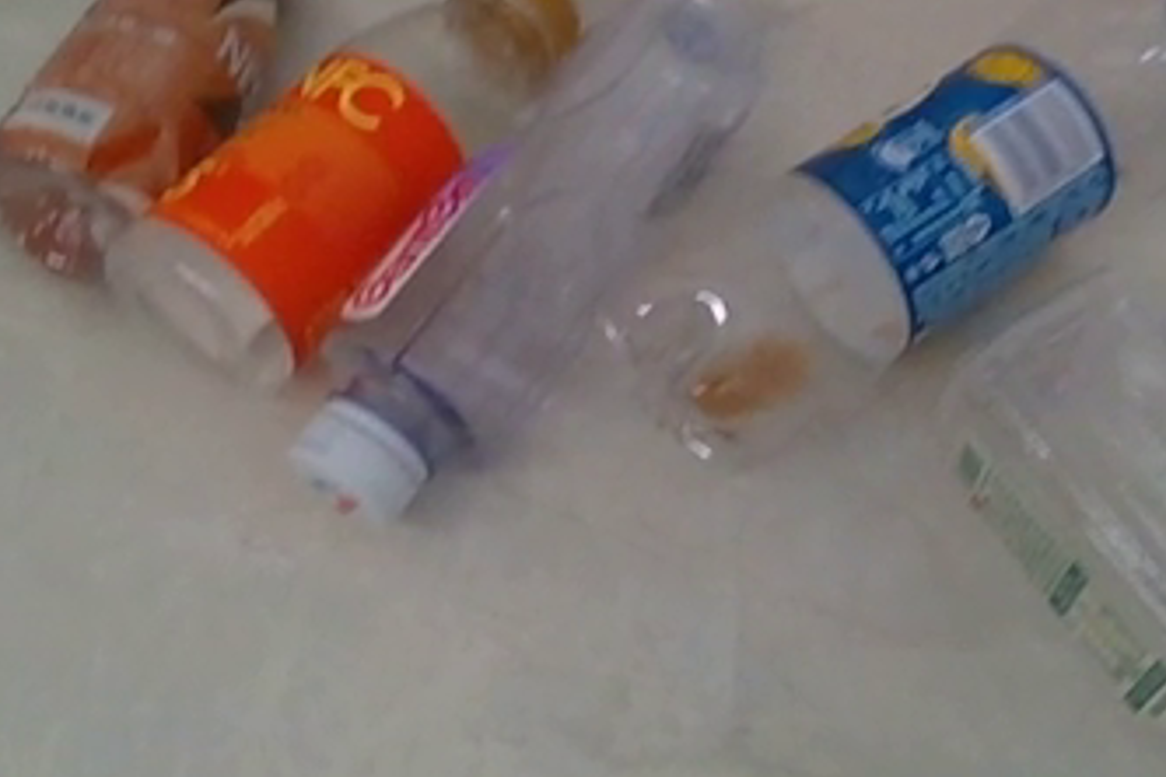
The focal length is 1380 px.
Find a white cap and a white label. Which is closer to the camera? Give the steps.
White cap: at (348, 453), depth ≈ 33.0 cm
White label: at (61, 113), depth ≈ 37.0 cm
Comparison: 33.0 < 37.0
Closer: white cap
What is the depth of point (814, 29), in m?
0.465
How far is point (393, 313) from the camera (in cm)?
34.0
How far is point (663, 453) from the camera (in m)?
0.373
